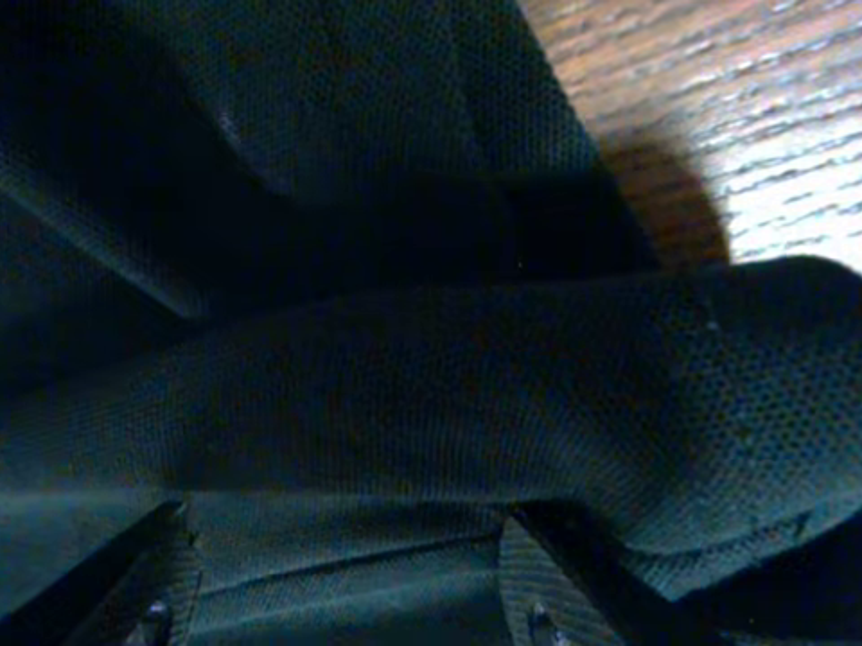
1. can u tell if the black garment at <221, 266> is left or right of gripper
left
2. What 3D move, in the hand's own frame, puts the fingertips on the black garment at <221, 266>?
19 mm left, 42 mm up, 12 mm forward
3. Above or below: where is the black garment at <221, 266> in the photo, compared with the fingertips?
above
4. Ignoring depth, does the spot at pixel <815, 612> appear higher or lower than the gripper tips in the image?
lower
